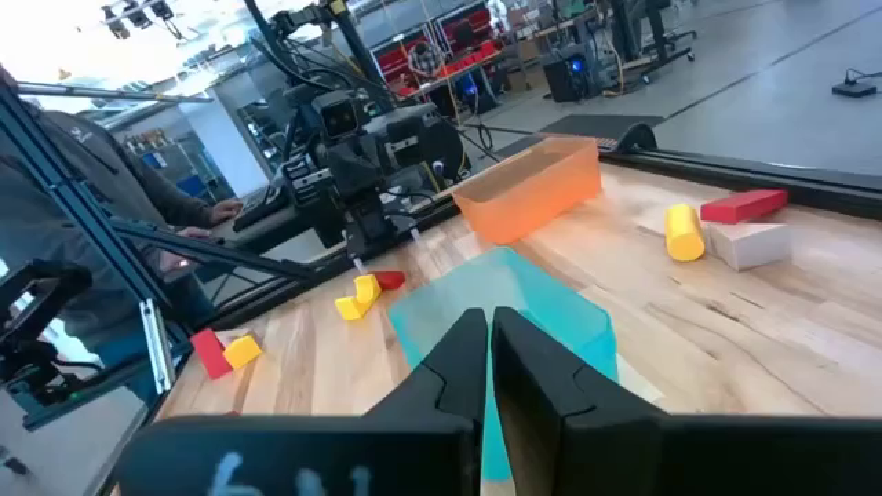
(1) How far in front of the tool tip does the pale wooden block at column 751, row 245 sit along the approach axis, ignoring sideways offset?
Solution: 233 millimetres.
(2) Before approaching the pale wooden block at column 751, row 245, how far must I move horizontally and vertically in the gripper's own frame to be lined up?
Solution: Right by 229 millimetres, down by 64 millimetres.
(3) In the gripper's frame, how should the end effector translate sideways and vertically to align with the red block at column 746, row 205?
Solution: Right by 242 millimetres, down by 41 millimetres.
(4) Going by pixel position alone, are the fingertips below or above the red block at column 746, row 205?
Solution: Below.
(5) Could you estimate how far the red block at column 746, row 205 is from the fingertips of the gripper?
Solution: 364 millimetres.
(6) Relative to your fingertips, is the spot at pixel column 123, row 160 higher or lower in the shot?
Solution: Higher.
